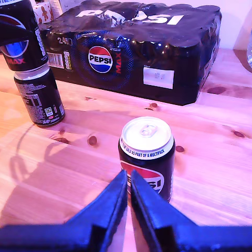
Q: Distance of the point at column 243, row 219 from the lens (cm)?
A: 29.5
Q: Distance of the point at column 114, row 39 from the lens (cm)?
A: 46.6
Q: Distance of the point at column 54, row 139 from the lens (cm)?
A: 43.3
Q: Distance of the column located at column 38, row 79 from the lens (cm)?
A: 39.5
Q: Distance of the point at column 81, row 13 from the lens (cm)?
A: 60.2
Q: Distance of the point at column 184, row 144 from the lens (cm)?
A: 39.7
